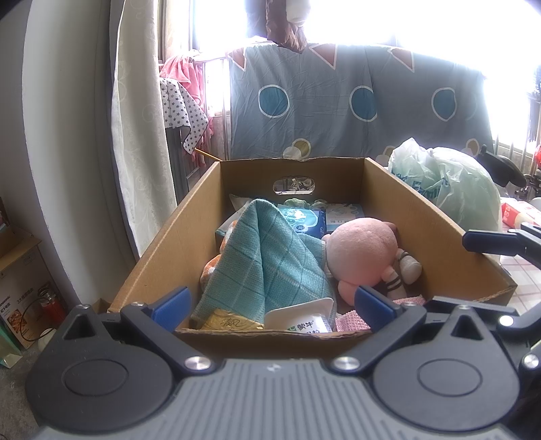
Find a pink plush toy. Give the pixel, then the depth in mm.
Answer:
(361, 250), 254 mm

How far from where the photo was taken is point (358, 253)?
25.5 cm

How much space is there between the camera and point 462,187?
0.24m

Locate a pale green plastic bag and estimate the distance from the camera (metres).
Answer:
(449, 186), 0.253 metres

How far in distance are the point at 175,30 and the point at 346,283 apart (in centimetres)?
330.8

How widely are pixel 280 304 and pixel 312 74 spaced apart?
5.353 feet

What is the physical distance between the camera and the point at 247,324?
210 millimetres

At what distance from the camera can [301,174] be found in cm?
41.4

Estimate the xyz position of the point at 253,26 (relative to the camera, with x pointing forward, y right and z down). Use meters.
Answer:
(1.015, -0.082, -1.095)

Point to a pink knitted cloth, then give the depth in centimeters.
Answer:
(348,321), 21.9 centimeters

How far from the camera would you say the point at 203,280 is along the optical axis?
26.1 centimetres

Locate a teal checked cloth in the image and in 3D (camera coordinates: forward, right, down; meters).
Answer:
(266, 264), at (0.246, -0.002, 0.031)

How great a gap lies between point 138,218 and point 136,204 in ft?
0.17

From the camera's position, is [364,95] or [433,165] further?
[364,95]

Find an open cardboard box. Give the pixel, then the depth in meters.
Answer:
[176, 244], 0.215 meters

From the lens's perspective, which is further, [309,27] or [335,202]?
[309,27]

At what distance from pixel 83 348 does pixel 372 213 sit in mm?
391

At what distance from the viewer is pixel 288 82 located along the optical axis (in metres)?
1.50

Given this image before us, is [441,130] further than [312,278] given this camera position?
Yes

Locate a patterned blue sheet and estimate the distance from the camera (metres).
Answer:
(355, 101), 1.362 metres

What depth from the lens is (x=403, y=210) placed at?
0.906 feet

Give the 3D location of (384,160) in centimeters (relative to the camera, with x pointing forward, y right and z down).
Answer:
(144.7, 73.5, -45.9)

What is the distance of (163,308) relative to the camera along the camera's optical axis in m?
0.10
